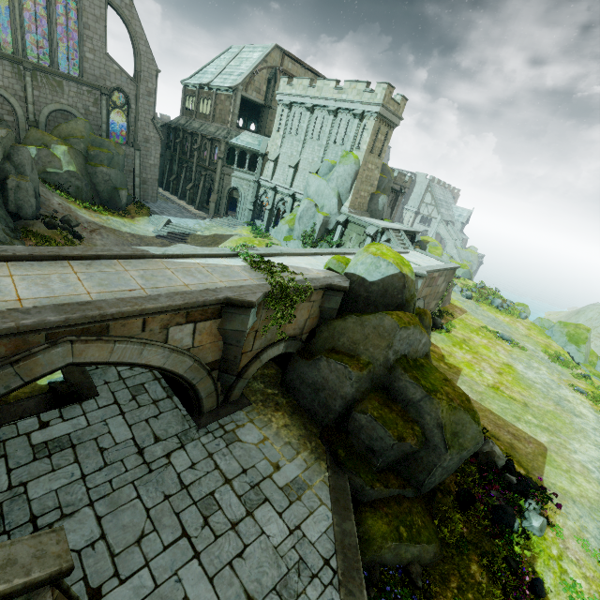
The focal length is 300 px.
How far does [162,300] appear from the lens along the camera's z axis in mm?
7840

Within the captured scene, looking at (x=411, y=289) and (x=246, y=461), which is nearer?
(x=246, y=461)

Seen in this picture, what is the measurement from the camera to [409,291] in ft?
43.7

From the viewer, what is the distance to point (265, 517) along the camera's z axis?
8.53m

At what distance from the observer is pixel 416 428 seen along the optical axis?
1055 cm

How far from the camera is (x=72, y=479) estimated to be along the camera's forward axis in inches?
319

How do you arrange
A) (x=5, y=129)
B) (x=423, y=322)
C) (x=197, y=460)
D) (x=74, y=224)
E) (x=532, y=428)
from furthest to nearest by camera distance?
(x=74, y=224) → (x=5, y=129) → (x=532, y=428) → (x=423, y=322) → (x=197, y=460)

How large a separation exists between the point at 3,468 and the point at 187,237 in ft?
84.3

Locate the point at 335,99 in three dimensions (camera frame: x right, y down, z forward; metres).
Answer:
(3.36, -19.14, 28.69)

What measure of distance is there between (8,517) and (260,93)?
42209 mm

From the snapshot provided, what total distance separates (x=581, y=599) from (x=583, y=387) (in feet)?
60.3

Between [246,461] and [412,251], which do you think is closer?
[246,461]

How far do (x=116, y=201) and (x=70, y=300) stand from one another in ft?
96.2

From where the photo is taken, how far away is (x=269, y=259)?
1421 cm

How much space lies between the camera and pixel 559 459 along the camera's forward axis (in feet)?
46.1

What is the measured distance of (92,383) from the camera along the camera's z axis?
36.1ft

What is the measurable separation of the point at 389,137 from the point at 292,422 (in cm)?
2833

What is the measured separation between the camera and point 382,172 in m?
32.5

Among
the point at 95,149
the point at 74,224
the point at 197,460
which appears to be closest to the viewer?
the point at 197,460

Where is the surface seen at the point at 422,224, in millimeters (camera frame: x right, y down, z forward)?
(27476, -16949, 67375)

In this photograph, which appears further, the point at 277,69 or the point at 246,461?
the point at 277,69

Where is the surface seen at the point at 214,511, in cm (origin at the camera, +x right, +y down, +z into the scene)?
(-238, 587, 834)

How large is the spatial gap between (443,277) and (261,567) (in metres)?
23.4
